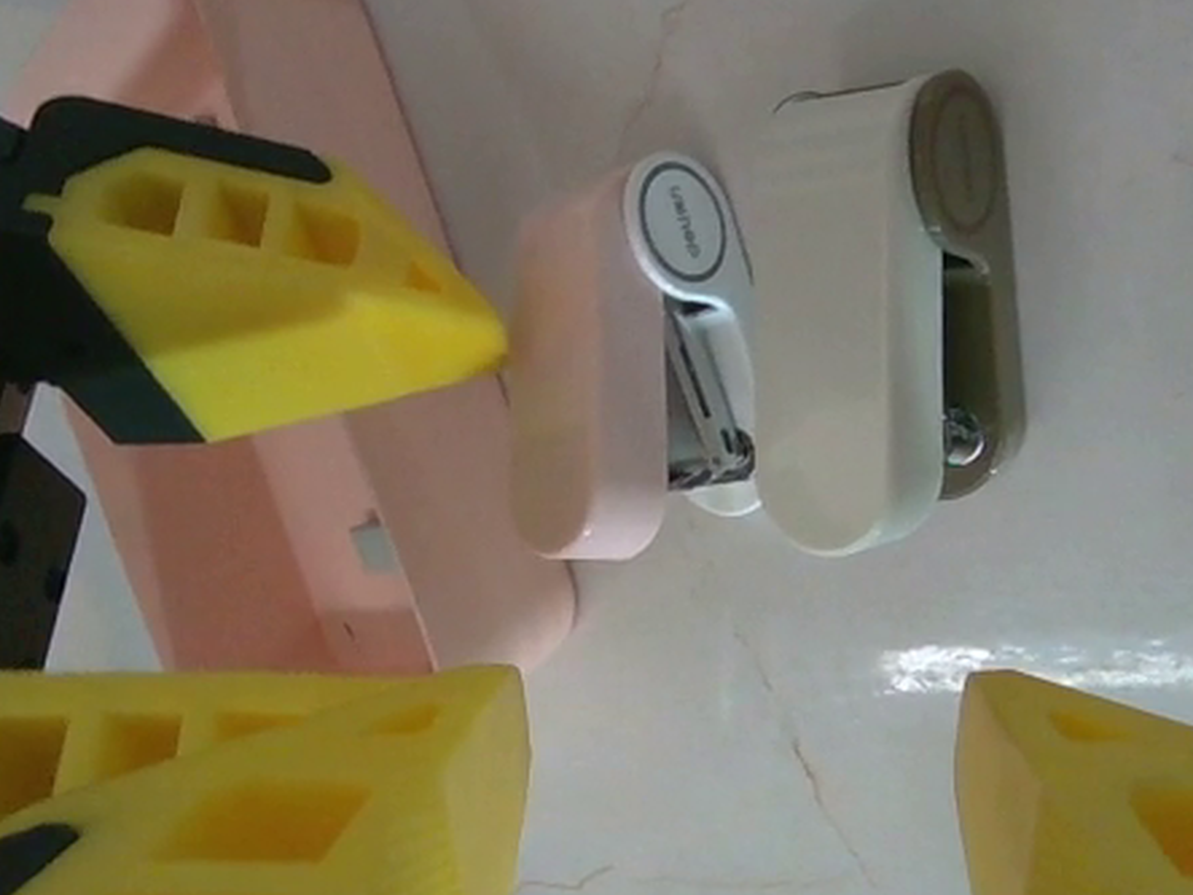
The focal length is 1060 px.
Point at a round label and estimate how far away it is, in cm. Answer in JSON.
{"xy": [683, 216], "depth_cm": 18.3}
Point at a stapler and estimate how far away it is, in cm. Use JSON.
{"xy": [885, 353], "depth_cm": 13.6}
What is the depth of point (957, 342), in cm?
15.8
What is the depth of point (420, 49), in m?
0.23
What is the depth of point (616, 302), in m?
0.17
